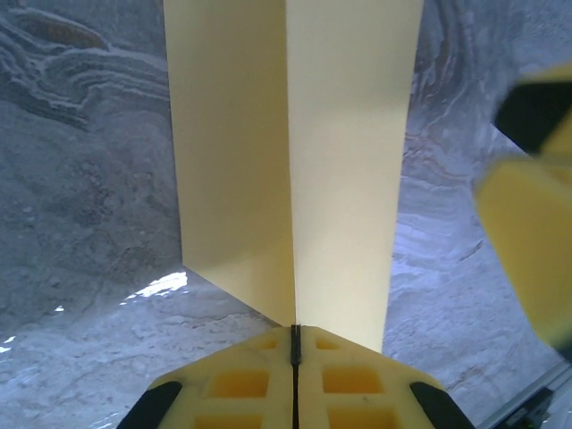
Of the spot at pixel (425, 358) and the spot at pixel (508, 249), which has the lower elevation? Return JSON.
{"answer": "spot at pixel (425, 358)"}
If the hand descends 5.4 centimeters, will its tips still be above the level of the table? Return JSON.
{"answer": false}
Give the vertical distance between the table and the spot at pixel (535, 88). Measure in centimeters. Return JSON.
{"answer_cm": 4.3}
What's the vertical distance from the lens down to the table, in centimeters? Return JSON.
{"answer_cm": 9.6}
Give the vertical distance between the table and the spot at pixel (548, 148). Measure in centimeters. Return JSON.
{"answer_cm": 4.8}
